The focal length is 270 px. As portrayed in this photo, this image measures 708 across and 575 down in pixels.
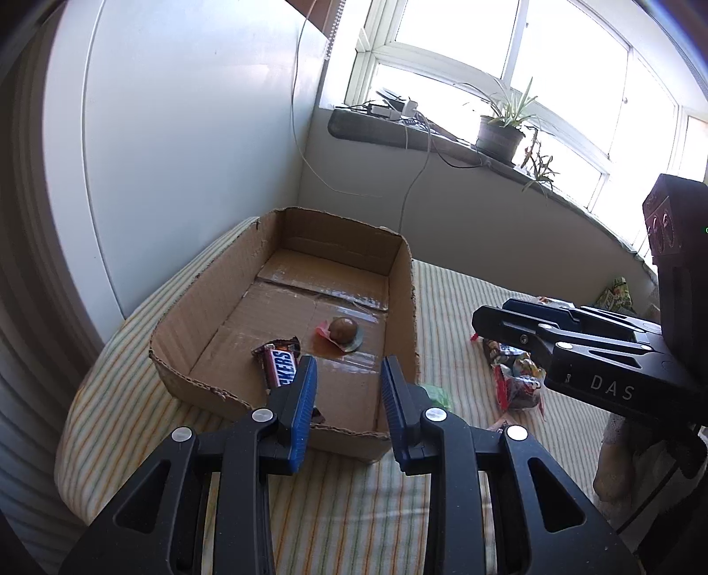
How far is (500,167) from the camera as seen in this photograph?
1.945 ft

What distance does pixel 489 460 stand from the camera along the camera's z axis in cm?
6.2

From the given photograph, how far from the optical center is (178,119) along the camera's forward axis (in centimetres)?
19.6

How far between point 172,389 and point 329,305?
0.596 feet

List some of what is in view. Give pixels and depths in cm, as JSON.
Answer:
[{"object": "cardboard box", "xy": [177, 341], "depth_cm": 17.0}, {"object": "striped cloth", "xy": [451, 310], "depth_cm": 34.3}, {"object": "potted plant", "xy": [499, 137], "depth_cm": 57.1}, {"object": "round brown sweet", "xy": [343, 330], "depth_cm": 24.9}]

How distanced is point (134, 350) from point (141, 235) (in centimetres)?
11.3

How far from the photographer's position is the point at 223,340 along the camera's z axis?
0.726 ft

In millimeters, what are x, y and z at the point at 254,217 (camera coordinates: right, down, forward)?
(-182, -147, 491)

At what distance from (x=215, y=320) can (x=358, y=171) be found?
583mm

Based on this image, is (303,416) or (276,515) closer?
(303,416)

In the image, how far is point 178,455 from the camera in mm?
55

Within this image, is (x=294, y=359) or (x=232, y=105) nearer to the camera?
(x=294, y=359)

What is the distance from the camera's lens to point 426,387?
23.2 centimetres

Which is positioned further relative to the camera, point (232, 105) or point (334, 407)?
point (232, 105)

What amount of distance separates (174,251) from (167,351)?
0.174 m

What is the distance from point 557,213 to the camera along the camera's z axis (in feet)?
2.043

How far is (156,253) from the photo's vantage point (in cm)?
24.6

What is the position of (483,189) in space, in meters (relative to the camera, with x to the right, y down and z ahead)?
(0.364, -0.281, 0.635)
